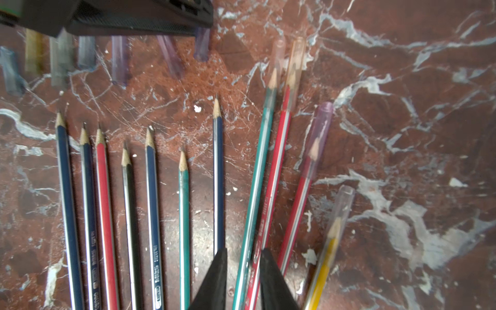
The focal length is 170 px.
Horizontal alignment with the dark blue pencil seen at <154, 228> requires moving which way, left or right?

left

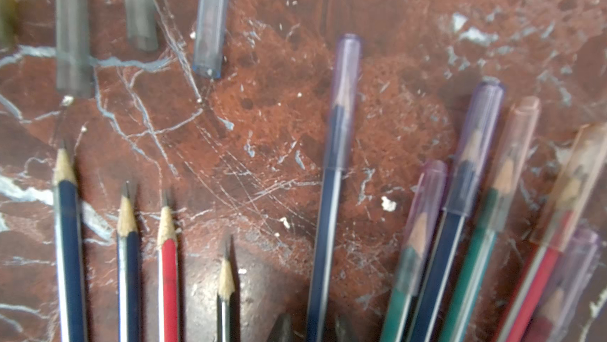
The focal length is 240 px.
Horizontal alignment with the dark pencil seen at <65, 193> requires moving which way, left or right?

left

